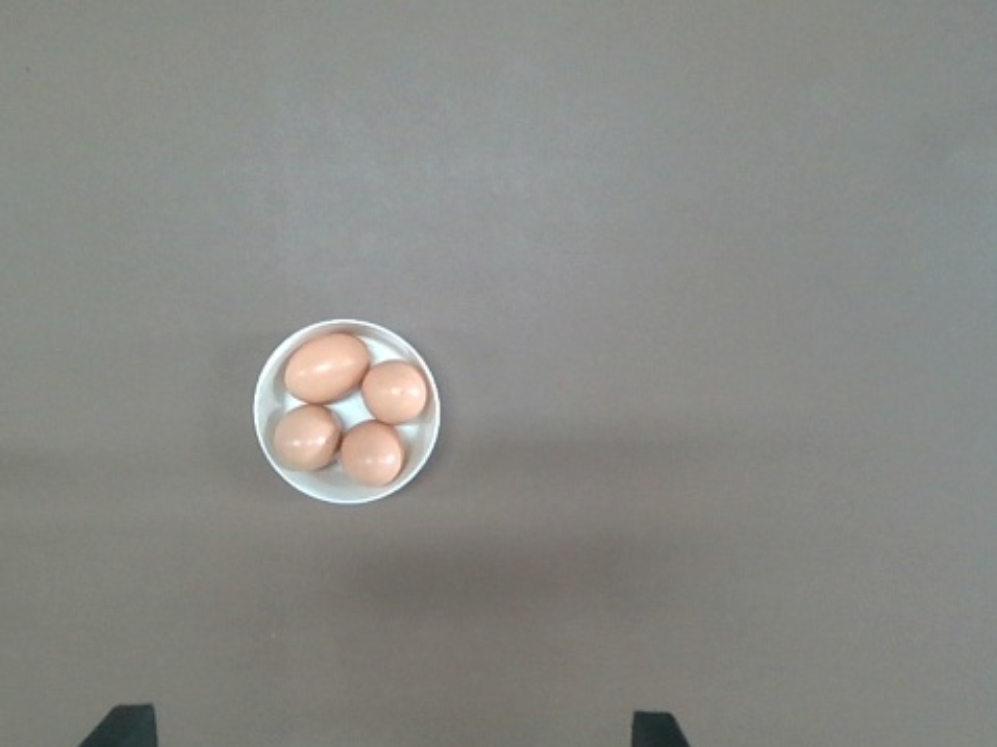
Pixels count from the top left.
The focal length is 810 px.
Measured in real life, the narrower of the bowl located at <328, 485> and the brown egg located at <374, 451> is the brown egg.
Relative to the bowl located at <328, 485>, the brown egg located at <374, 451> is, in the camera's directions, 0.032 m to the right, 0.022 m up and 0.014 m back.
